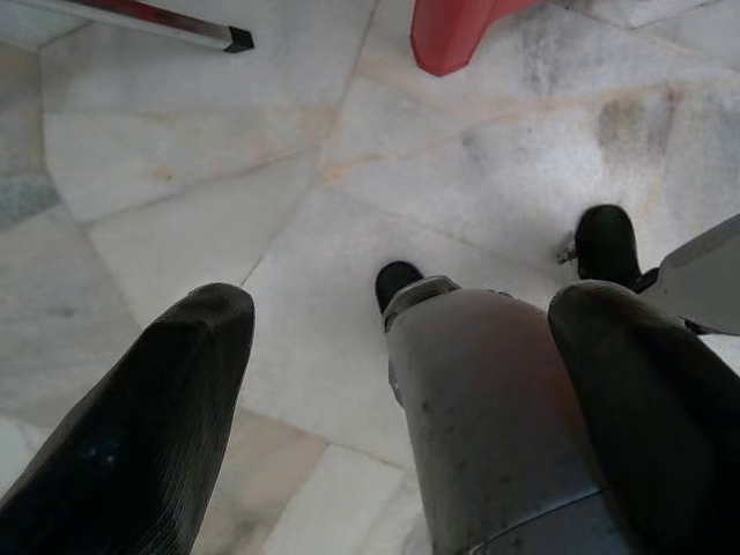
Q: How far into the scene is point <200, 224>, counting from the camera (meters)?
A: Around 0.609 m
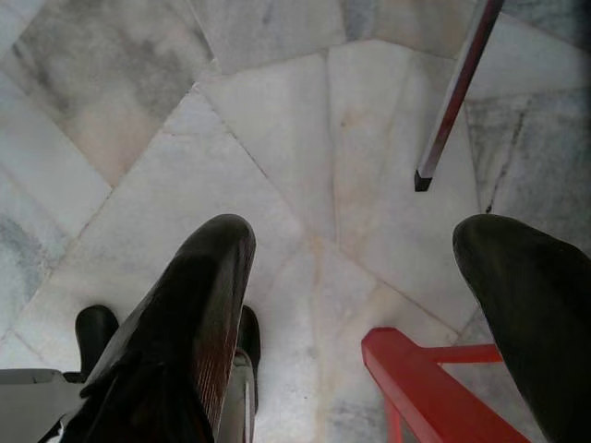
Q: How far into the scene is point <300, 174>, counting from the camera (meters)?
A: Around 0.643 m
